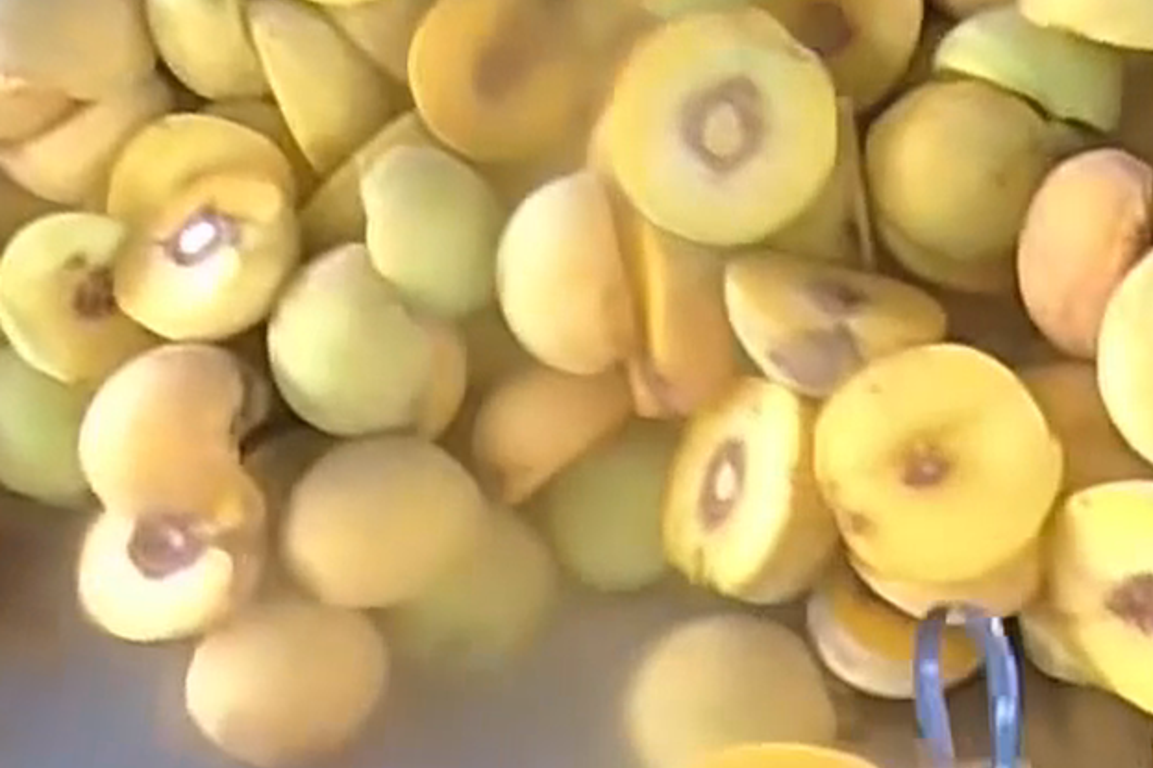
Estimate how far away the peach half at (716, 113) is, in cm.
46.5
